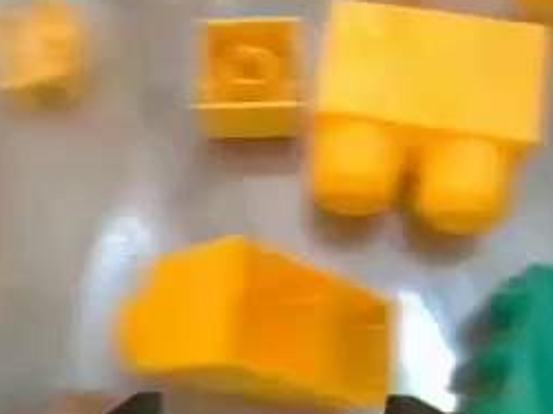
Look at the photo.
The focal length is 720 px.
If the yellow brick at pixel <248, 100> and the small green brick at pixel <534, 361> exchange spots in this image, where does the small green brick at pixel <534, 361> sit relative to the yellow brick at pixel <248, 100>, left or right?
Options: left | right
left
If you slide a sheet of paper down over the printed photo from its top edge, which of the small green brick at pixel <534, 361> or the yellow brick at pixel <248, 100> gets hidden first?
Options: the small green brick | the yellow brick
the yellow brick
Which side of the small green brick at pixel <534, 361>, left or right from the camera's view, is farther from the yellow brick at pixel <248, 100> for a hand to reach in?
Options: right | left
right
